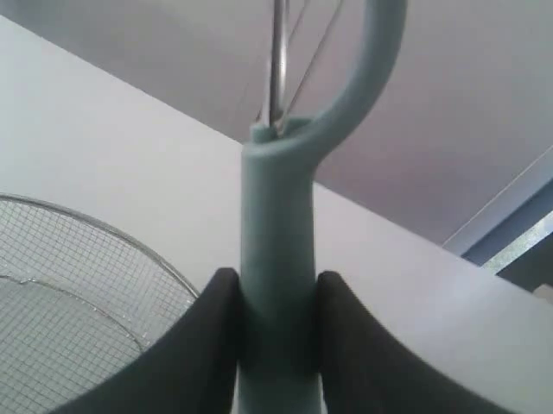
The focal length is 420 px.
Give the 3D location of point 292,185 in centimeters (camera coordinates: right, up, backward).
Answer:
(0.4, 0.1, -10.2)

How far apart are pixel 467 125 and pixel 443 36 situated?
21.7 centimetres

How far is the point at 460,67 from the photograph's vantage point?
2.977ft

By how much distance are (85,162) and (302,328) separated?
48.8 cm

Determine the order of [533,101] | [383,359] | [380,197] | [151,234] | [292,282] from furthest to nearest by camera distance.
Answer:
[380,197] → [533,101] → [151,234] → [292,282] → [383,359]

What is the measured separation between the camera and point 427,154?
1059 mm

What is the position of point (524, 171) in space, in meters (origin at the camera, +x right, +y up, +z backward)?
(0.587, 0.041, -1.016)

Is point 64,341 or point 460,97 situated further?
point 460,97

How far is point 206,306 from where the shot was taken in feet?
0.306

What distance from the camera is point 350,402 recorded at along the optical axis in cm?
7.3

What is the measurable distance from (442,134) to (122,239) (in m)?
0.838

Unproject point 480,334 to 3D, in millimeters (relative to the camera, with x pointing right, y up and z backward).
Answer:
(260, -185, -546)

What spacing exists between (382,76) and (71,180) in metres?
0.474

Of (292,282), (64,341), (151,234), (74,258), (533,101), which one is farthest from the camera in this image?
(533,101)

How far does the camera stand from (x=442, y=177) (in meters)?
1.085

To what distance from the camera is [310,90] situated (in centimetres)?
107.1

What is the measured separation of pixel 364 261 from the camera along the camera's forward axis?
0.567 meters

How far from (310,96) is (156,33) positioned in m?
0.421

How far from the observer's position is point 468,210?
1.129m

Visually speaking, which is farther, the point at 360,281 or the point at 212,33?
the point at 212,33

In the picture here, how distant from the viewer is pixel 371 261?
57.2 cm

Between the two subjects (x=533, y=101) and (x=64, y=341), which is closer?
(x=64, y=341)

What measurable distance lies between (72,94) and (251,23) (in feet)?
1.710
